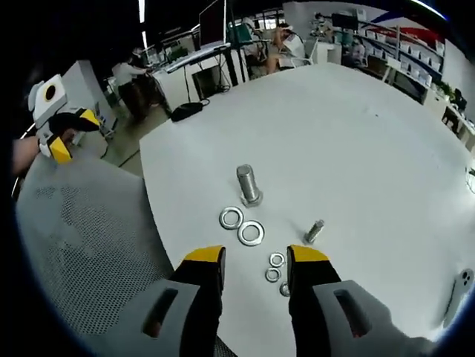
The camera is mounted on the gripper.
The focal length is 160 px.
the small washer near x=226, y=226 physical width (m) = 0.035
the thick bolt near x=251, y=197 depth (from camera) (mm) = 213
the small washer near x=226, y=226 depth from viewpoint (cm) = 21.0
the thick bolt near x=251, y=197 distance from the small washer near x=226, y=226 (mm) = 53
